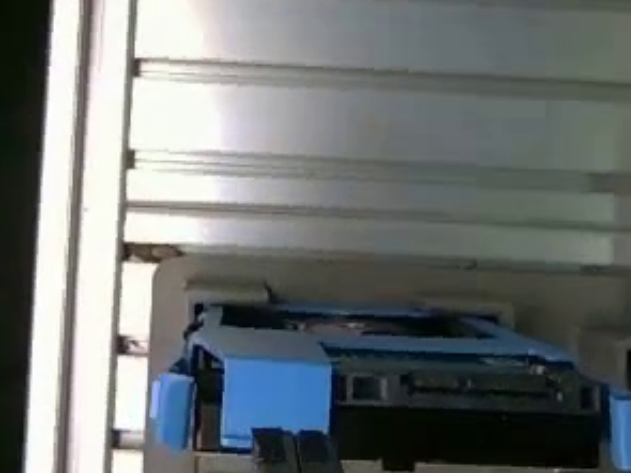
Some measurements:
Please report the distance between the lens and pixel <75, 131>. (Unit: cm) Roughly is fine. 36 centimetres
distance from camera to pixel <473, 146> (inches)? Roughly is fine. 15 inches
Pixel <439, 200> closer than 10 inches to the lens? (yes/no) no
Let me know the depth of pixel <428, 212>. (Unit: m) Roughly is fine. 0.37 metres
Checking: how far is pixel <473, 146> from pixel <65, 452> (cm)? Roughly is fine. 22 centimetres
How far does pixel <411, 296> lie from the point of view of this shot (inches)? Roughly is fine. 14 inches
